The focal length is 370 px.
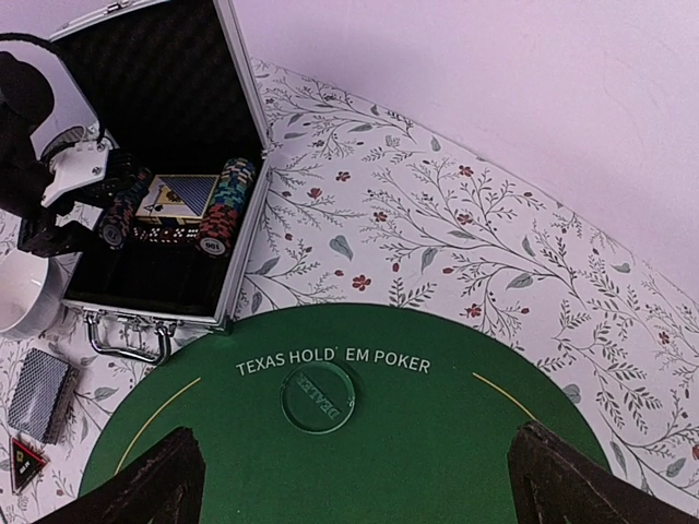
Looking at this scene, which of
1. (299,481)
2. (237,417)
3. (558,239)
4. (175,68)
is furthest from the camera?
(558,239)

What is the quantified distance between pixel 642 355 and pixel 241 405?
0.379 m

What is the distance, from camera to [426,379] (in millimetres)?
291

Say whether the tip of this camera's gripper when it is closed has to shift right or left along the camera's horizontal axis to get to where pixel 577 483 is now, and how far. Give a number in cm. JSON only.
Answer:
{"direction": "right", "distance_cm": 4.8}

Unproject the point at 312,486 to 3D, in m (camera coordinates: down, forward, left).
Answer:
(0.172, 0.248, 0.029)

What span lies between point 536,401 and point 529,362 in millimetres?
35

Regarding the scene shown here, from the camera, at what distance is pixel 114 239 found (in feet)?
1.178

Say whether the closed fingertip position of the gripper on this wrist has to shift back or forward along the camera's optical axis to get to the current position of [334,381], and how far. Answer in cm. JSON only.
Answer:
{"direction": "forward", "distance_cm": 19.7}

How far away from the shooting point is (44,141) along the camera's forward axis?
53.5cm

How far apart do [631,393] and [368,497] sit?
0.254 m

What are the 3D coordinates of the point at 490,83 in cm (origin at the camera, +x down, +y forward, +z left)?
(-19.0, 35.2, -15.0)

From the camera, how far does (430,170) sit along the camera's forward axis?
422 millimetres

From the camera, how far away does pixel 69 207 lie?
27.8cm

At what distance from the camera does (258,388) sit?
29.4 centimetres

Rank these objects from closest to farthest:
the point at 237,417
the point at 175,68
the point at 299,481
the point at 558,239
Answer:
1. the point at 299,481
2. the point at 237,417
3. the point at 175,68
4. the point at 558,239

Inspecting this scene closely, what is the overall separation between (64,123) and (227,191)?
52.8cm

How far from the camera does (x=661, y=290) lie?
0.316 meters

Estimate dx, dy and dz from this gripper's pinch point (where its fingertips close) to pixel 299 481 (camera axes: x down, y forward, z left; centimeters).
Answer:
(11.8, 15.7, 4.1)

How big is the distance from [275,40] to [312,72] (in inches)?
3.68

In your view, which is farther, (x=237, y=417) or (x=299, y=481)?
(x=237, y=417)

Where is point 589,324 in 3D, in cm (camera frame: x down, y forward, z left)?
(6.2, 30.5, -22.9)

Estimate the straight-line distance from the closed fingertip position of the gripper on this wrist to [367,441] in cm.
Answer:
19.4

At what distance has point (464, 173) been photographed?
418 mm

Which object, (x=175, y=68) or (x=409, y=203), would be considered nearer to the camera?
(x=175, y=68)

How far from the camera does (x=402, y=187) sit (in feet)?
1.342

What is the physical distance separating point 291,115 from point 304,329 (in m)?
0.325
